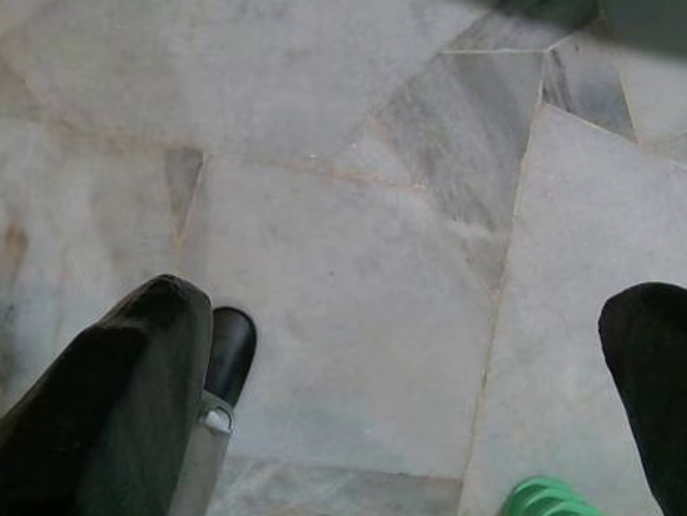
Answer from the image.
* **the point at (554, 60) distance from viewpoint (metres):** 0.675
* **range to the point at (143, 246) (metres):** 0.624
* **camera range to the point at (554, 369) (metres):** 0.683
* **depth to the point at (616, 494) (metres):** 0.697
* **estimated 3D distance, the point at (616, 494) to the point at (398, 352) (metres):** 0.318
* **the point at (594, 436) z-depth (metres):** 0.692
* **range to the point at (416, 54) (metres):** 0.654
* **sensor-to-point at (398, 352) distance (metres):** 0.660
